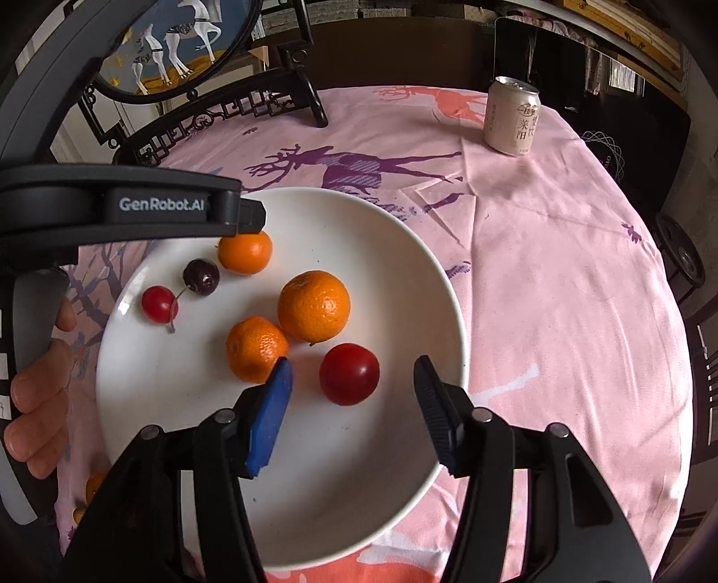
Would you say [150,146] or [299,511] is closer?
[299,511]

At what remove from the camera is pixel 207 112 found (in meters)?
0.33

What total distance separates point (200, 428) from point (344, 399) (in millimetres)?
75

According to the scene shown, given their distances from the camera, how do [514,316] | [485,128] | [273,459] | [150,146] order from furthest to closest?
1. [150,146]
2. [485,128]
3. [514,316]
4. [273,459]

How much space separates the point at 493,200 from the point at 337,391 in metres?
0.19

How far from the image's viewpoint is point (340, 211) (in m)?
0.19

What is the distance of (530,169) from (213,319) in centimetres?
33.7

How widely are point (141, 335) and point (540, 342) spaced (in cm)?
29.4

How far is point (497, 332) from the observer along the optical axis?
0.514 feet

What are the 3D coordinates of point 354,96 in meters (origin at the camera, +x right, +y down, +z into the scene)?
(-0.006, -0.340, 0.395)

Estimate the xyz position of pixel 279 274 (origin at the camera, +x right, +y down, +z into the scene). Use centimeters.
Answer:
(-5.7, -1.2, 19.2)

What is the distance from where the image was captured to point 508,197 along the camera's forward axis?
208 mm

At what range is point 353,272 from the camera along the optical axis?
184 millimetres

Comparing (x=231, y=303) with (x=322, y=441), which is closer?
(x=322, y=441)

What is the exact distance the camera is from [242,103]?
340 millimetres

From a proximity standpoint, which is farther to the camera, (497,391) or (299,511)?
(497,391)

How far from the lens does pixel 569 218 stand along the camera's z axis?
0.638 feet

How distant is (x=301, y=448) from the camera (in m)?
0.13

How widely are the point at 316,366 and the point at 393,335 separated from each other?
0.158 feet

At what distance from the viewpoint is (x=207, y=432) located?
2.53 inches

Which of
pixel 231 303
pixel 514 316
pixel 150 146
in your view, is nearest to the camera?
pixel 514 316

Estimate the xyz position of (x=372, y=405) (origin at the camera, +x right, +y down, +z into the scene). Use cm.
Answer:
(0.7, 6.1, 14.0)

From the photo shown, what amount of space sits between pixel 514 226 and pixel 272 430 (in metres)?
0.22
